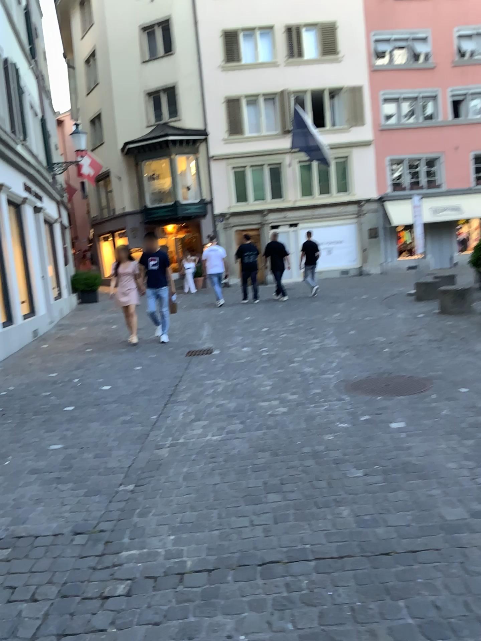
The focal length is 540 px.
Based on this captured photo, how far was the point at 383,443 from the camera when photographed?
10.8 feet

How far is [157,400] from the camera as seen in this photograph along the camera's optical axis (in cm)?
484

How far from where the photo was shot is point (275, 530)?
2389 mm

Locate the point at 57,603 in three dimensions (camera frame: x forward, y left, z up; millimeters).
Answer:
(2076, 704, -1124)

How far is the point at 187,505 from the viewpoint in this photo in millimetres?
2740

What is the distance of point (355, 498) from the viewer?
8.57ft

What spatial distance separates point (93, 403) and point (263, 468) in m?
2.31

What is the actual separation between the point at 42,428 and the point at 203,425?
1.31 meters

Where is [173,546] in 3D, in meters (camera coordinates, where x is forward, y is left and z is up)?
(2.38, 0.29, -1.03)

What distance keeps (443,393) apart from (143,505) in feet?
8.42

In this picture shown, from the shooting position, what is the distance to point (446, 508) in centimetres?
245

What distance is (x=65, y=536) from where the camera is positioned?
2574 millimetres

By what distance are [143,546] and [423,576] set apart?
120 cm

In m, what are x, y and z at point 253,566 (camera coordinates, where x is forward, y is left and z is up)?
(2.14, -0.05, -1.01)

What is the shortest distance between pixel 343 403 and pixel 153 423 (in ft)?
4.94

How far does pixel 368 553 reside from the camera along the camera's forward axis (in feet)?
7.02

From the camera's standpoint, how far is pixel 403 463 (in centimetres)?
296
